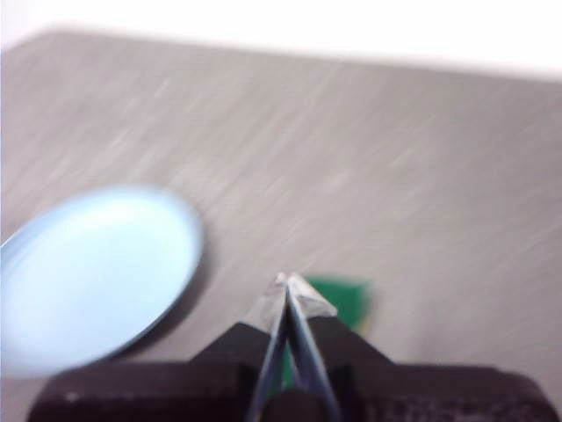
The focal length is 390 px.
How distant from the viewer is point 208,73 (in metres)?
0.67

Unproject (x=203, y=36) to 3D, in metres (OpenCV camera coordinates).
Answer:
(-0.164, -0.335, 0.769)

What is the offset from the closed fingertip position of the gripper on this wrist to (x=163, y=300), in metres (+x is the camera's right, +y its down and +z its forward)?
(-0.108, 0.053, 0.211)

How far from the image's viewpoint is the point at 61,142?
54.5cm

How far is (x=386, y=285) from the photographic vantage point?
35.7 cm

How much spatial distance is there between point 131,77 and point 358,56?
1.272 ft

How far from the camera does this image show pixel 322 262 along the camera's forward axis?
379 millimetres

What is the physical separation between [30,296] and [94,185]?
0.16 meters

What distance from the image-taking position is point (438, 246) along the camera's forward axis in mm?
384

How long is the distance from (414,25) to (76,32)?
672 mm

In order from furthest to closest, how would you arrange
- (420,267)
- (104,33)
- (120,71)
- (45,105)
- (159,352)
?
(104,33) → (120,71) → (45,105) → (420,267) → (159,352)

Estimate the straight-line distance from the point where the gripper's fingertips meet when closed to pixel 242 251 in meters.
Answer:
0.26

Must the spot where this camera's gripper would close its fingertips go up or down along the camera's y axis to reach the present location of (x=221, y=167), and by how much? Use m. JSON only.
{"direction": "up", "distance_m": 0.078}

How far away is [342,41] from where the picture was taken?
2.238 feet

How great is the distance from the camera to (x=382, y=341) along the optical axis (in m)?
0.32

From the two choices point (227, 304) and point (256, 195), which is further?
point (256, 195)

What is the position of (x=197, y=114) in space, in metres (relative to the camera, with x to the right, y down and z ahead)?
(-0.133, -0.139, 0.579)

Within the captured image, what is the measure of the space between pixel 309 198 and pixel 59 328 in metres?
0.27

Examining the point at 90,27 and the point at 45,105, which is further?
the point at 90,27

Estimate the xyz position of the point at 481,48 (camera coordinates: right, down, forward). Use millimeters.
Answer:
(297, -247, 611)

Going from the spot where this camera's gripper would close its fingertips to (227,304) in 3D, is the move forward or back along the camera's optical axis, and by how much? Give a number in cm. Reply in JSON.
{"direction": "forward", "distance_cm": 21.9}

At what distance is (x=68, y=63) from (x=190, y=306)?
0.60m

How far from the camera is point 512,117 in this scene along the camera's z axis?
52.7 centimetres

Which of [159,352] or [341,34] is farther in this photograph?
[341,34]

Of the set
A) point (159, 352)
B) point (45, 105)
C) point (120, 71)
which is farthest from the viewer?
point (120, 71)

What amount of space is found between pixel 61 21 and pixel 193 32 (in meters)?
0.32

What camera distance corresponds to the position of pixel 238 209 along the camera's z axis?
17.17 inches
